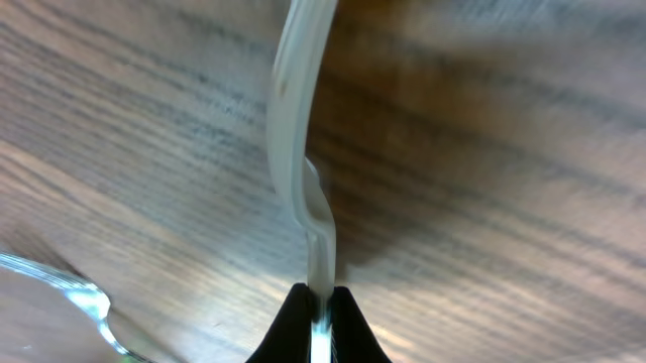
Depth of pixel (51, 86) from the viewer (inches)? Approximately 3.0 inches
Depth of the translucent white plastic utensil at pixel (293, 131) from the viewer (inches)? Approximately 2.7 inches
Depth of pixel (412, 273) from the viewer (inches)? Approximately 3.8 inches
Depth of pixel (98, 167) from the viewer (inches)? Approximately 3.7 inches
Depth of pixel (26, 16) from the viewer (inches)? Approximately 2.6 inches
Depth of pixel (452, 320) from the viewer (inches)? Approximately 4.3 inches
